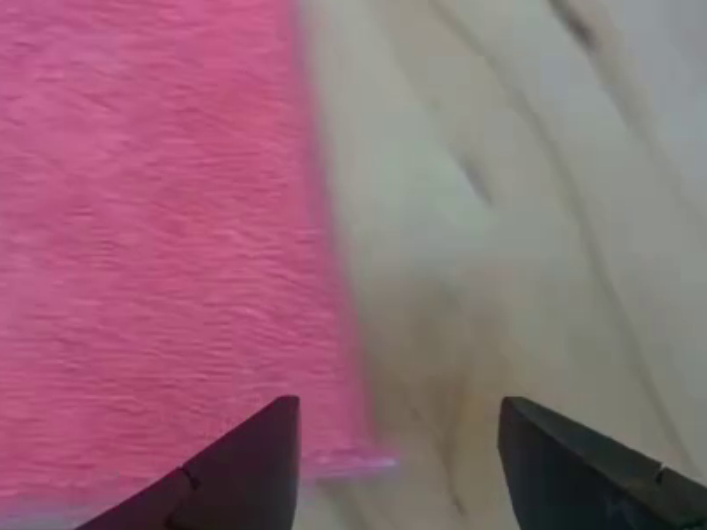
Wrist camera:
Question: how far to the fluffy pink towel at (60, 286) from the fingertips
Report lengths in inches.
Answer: 3.1 in

